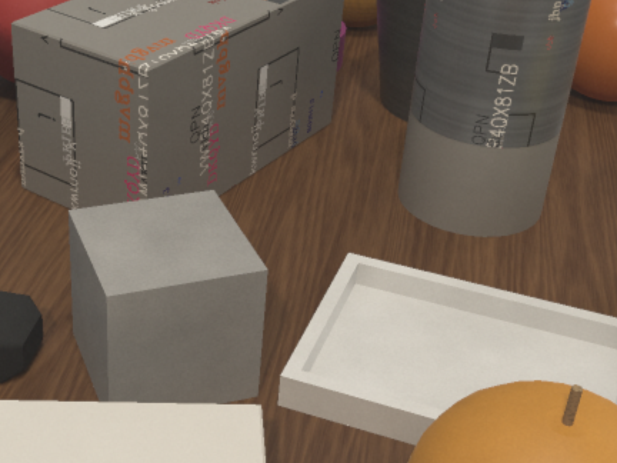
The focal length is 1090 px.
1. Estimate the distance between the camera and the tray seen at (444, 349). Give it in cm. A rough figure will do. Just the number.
37
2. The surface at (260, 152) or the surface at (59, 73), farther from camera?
surface at (260, 152)
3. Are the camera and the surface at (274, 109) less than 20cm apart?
no
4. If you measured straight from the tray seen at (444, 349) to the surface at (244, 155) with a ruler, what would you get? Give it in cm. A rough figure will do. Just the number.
13
